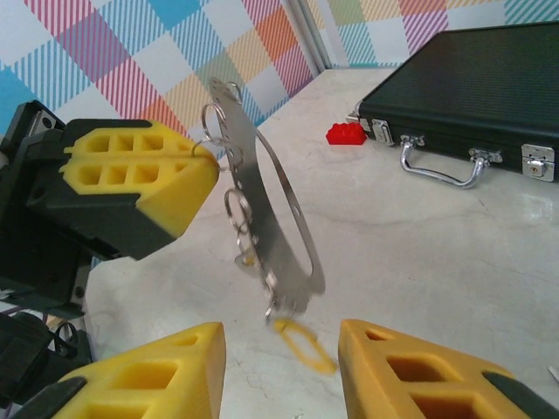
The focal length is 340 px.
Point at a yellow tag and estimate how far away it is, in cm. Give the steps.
Position in the image: (325, 366)
Edge pixels: (294, 354), (316, 337)
Size in pixels = √((316 − 294)² + (354 − 337)²) = 28 px
Real size ≈ 2.8 cm
Depth = focal length × real size ÷ size in pixels = 340 × 2.8 ÷ 28 = 34.0 cm
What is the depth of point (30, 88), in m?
0.573
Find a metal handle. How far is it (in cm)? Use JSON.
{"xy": [482, 157], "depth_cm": 36.2}
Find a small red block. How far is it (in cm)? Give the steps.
Position in the image: (342, 134)
Edge pixels: (327, 133), (365, 133)
Size in pixels = 365 − 327 = 38 px
Real size ≈ 6.3 cm
Depth = focal length × real size ÷ size in pixels = 340 × 6.3 ÷ 38 = 56.4 cm
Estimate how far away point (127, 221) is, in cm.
14.9
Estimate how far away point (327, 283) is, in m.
0.382
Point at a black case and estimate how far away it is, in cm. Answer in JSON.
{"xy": [478, 89], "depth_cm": 38.8}
